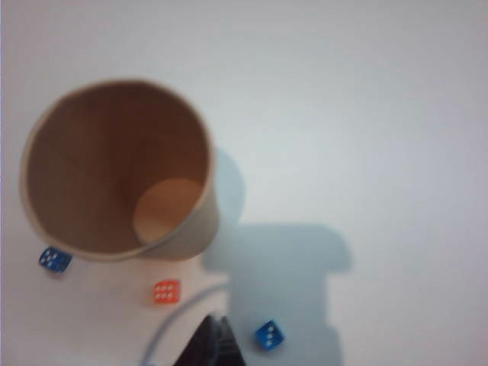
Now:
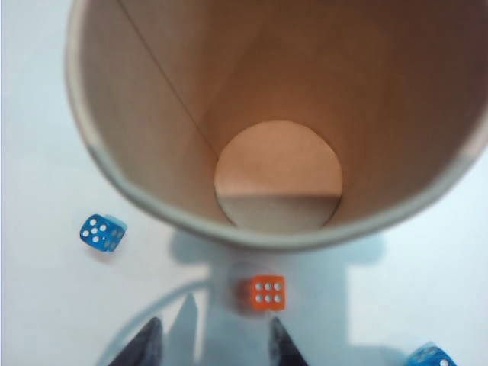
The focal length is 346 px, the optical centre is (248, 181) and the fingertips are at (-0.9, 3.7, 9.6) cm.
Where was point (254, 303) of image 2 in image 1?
[155, 301]
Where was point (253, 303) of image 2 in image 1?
[154, 299]
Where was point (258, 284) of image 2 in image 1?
[157, 287]
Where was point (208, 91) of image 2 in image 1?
[116, 171]
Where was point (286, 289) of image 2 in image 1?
[180, 290]
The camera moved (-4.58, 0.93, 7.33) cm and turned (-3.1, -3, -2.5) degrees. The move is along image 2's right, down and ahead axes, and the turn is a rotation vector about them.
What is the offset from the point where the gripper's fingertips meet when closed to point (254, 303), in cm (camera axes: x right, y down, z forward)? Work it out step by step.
Same point in image 1: (155, 301)
Lens distortion: small
With the camera's turn undone = (155, 301) rotated by (3.1, 3, 2.5) degrees = (171, 275)
Parallax in x = 171 - 254 = -83 px
Pixels from centre = 171 - 248 = -77 px
Depth = (focal length × move right - pixels from centre × move ahead) / parallax = (346 × (-4.58) - (-77) × 7.33) / (-83) = (-1584.68 - (-564.41)) / (-83) = -1020.27 / (-83) = 12.3 cm
Right of the camera = (x - centre x) × depth / focal length = (254 - 248) × 12.3 / 346 = 0.2 cm
Down from the camera = (y - centre y) × depth / focal length = (303 - 181) × 12.3 / 346 = 4.3 cm
Offset = (right, down, depth) - fingertips = (0.2, 4.3, 12.3) - (-0.9, 3.7, 9.6) = (1.1, 0.6, 2.7) cm
Between the fingers? no
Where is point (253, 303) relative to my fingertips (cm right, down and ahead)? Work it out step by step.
Same point in image 1: (154, 299)
Lens distortion: small
With the camera's turn undone = (154, 299) rotated by (3.1, 3, 2.5) degrees = (170, 273)
Parallax in x = 170 - 253 = -83 px
Pixels from centre = 170 - 248 = -78 px
Depth = (focal length × move right - pixels from centre × move ahead) / parallax = (346 × (-4.58) - (-78) × 7.33) / (-83) = (-1584.68 - (-571.74)) / (-83) = -1012.94 / (-83) = 12.2 cm
Right of the camera = (x - centre x) × depth / focal length = (253 - 248) × 12.2 / 346 = 0.2 cm
Down from the camera = (y - centre y) × depth / focal length = (303 - 181) × 12.2 / 346 = 4.3 cm
Offset = (right, down, depth) - fingertips = (0.2, 4.3, 12.2) - (-0.9, 3.7, 9.6) = (1.1, 0.6, 2.6) cm
Between the fingers? no
